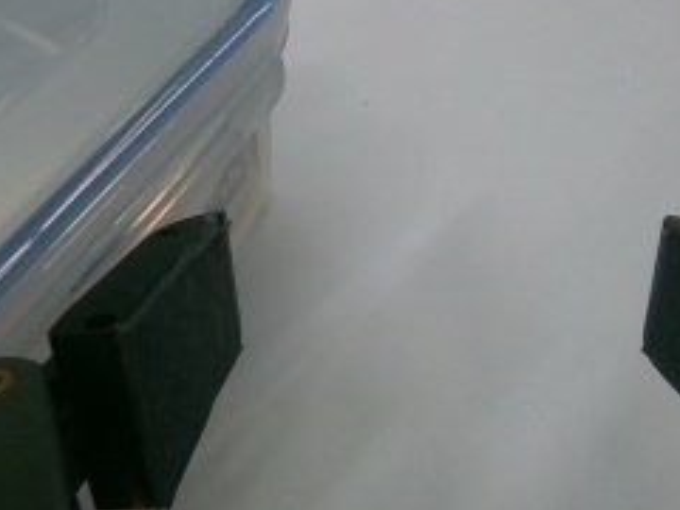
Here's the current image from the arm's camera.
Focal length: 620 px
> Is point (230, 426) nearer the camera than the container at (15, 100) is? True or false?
True.
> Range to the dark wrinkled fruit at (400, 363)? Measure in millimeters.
Not in view.
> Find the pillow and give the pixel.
Can't see any pillow.
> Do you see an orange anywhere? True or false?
False.
